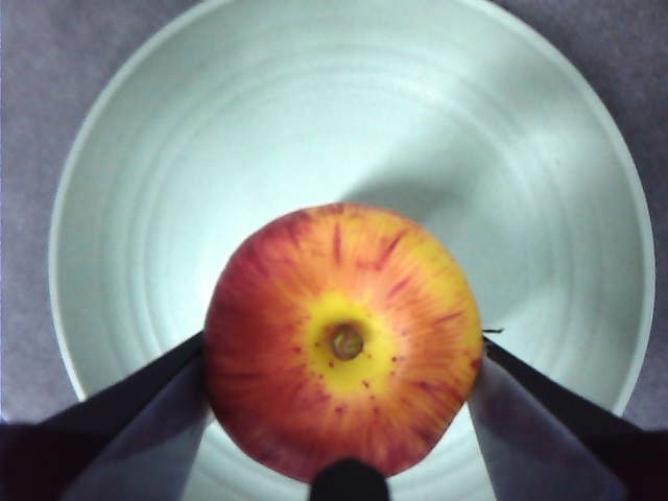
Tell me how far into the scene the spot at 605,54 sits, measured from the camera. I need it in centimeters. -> 16.2 cm.
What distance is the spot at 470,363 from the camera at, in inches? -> 4.1 in.
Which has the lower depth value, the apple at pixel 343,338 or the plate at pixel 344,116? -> The apple.
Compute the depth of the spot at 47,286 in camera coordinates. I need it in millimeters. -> 194 mm.
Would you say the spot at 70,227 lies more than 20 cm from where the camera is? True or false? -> False.
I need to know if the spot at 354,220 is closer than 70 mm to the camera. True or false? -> False.
